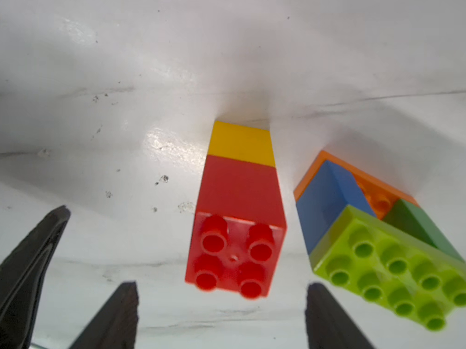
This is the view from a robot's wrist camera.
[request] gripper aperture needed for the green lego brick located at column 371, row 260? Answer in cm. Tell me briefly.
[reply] Just about 3.1 centimetres.
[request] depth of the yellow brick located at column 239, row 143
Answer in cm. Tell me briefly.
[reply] Somewhere near 15.1 centimetres.
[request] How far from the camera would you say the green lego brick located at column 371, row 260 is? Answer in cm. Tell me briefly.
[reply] Estimated at 12.8 centimetres.
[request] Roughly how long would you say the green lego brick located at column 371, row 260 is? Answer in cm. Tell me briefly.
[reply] Probably 6.3 centimetres.
